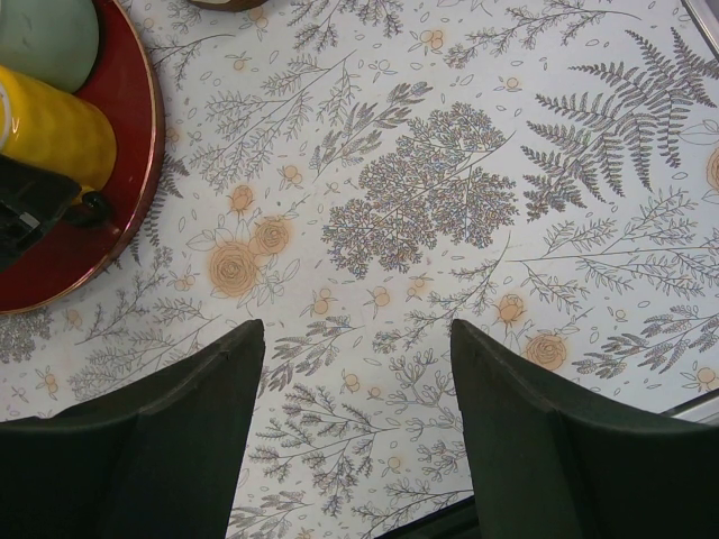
Estimate the distance from the camera to the surface at <331, 112>. A rough figure will do. Answer in a sentence.
Answer: From the lens, the surface at <331, 112> is about 337 mm away.
Estimate the distance from the camera to the surface at <426, 126>. A rough figure will do. Answer in a sentence.
Answer: The surface at <426, 126> is at a depth of 325 mm.
Compared with the surface at <519, 417>, is the surface at <606, 72> closer to the camera? Answer yes or no.
Answer: No
how far apart the surface at <426, 126> and the surface at <343, 209>
A rough figure will do. Answer in a sentence.
Answer: The distance of the surface at <426, 126> from the surface at <343, 209> is about 87 mm.
Quick one: depth of the surface at <105, 85>? A rough figure will do. Answer in a sentence.
Answer: Along the camera's viewing axis, the surface at <105, 85> is 364 mm out.
